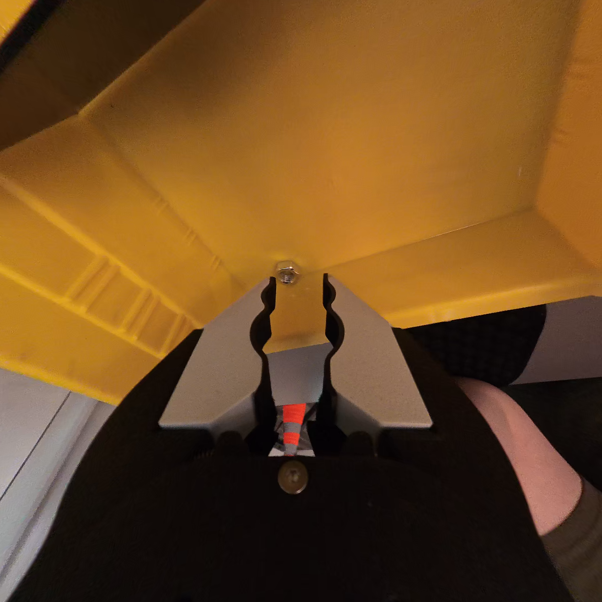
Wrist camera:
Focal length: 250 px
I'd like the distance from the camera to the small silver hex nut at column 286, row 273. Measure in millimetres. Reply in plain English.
In this image, the depth of the small silver hex nut at column 286, row 273 is roughly 176 millimeters.
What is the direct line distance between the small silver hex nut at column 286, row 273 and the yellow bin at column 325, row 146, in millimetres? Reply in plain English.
The straight-line distance between the small silver hex nut at column 286, row 273 and the yellow bin at column 325, row 146 is 81 millimeters.
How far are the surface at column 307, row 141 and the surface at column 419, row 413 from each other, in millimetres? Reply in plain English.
As the crow flies, the surface at column 307, row 141 to the surface at column 419, row 413 is 118 millimeters.
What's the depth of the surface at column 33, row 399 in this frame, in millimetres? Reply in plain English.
The surface at column 33, row 399 is at a depth of 1754 millimeters.
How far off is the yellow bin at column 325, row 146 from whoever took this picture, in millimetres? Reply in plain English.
From the viewpoint of this photo, the yellow bin at column 325, row 146 is 118 millimeters away.
